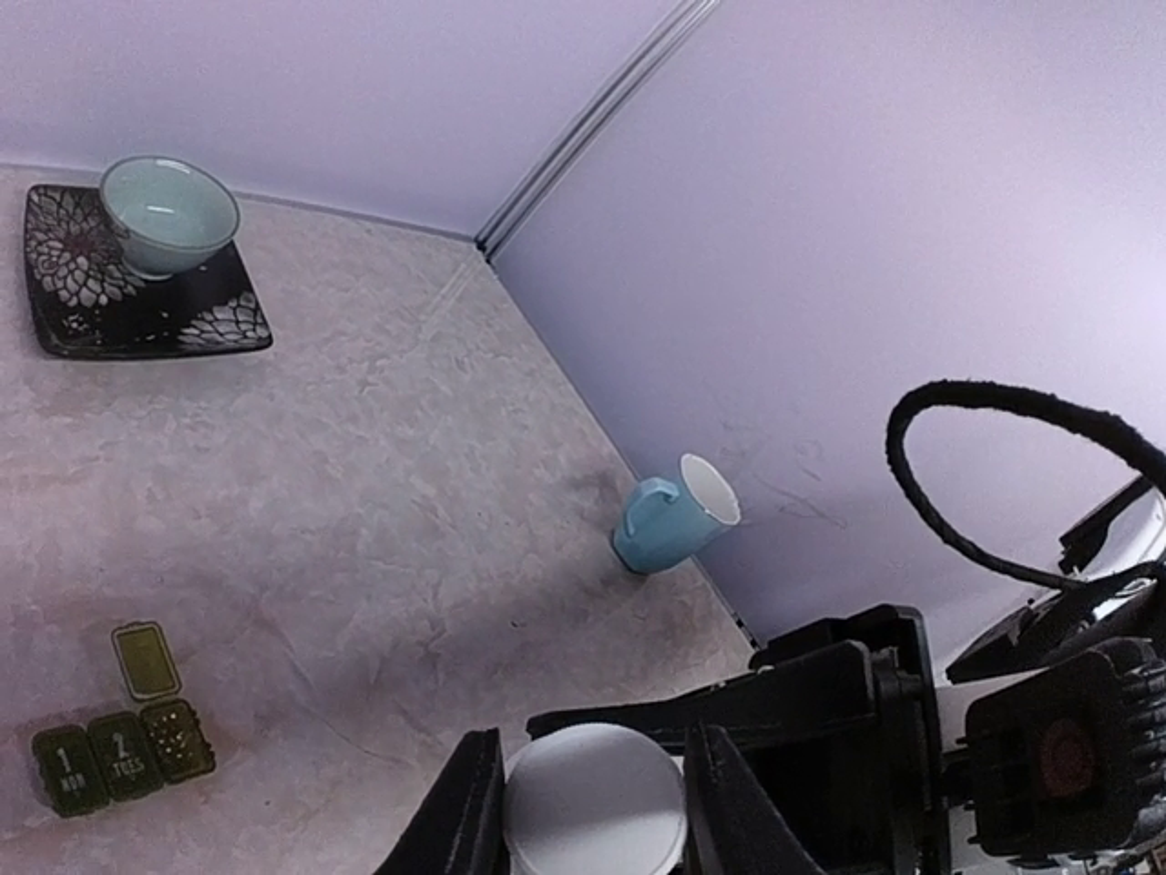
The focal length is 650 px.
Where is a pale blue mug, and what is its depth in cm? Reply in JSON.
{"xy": [675, 518], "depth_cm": 57.8}
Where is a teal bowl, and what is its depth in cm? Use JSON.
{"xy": [172, 214], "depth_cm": 42.7}
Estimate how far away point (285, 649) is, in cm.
33.9
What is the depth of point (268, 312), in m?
0.507
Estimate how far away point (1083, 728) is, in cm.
7.6
